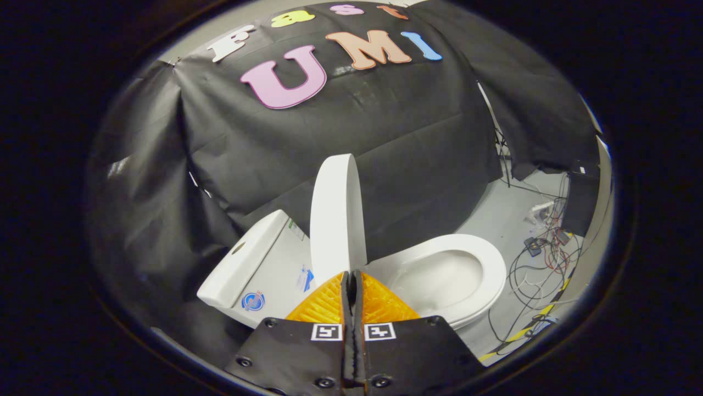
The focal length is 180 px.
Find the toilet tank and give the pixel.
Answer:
[258, 263]

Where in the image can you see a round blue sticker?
(252, 301)

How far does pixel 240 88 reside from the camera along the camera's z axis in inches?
17.94

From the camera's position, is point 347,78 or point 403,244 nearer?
point 347,78

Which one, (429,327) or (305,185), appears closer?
(429,327)

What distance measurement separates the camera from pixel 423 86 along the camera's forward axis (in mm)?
589

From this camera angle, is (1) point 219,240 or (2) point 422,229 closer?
(1) point 219,240

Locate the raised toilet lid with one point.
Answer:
(336, 214)

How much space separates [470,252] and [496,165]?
974 millimetres

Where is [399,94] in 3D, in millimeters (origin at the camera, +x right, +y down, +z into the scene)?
(181, -521, 590)

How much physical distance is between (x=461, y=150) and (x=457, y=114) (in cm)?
21.3

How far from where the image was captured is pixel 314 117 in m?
0.57

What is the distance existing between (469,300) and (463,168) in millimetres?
716

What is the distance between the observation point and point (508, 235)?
2.077ft

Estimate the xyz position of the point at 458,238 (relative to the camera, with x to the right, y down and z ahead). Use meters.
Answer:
(0.278, 0.105, 0.424)

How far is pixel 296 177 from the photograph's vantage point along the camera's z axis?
616mm

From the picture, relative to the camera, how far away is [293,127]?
56.6cm

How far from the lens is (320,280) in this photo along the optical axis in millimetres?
132

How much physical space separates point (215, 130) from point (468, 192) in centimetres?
122.3

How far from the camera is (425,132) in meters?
0.65
